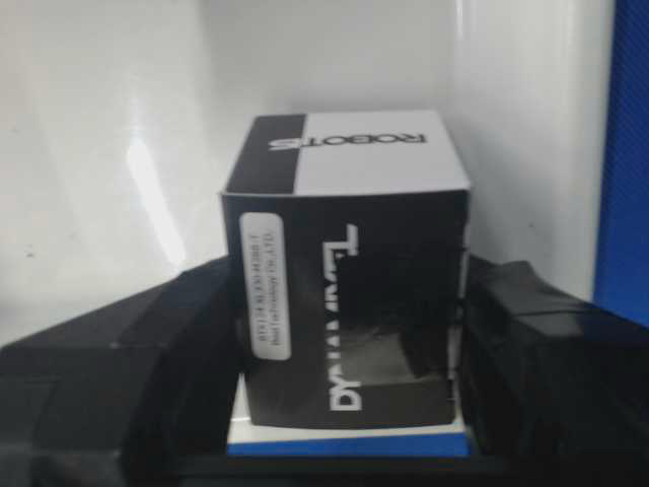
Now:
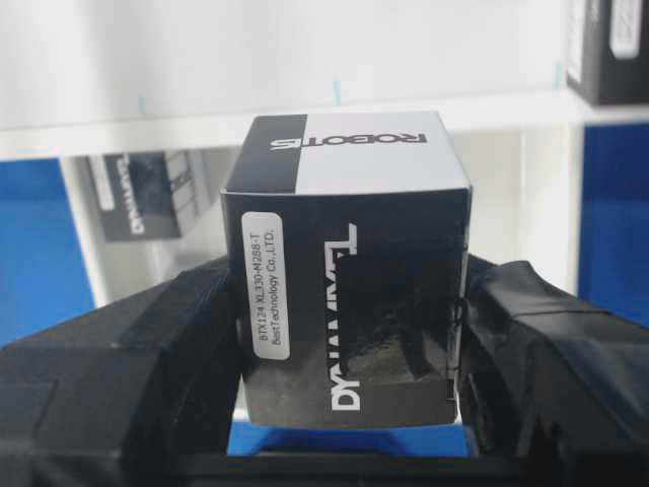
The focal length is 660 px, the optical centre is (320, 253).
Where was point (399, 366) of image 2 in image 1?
moved
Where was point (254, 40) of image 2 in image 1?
out of view
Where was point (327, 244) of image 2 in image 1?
moved
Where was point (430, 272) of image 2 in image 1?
moved
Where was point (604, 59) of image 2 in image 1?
out of view
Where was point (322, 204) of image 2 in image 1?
moved
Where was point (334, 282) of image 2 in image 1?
moved
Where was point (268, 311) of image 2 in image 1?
moved
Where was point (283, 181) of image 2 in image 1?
moved
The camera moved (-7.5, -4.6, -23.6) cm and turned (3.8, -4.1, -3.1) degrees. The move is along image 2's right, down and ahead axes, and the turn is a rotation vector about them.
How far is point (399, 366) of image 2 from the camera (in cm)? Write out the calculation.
In image 1: it moved, so can't triangulate
Estimated depth ≈ 13.6 cm
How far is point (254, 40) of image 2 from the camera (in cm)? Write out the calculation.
In image 1: out of view, so can't triangulate
Estimated depth ≈ 29.8 cm
